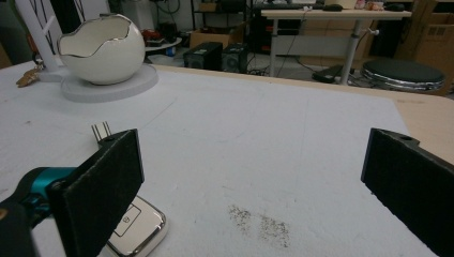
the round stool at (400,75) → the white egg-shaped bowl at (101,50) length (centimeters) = 96
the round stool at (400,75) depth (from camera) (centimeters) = 83
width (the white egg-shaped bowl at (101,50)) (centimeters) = 13
